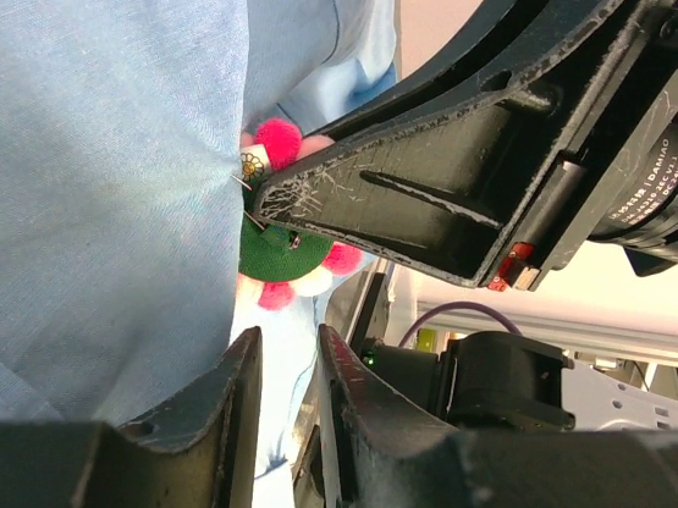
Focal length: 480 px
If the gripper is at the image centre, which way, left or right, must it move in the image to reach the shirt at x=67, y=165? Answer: Left
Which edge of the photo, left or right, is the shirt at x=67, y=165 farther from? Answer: Right
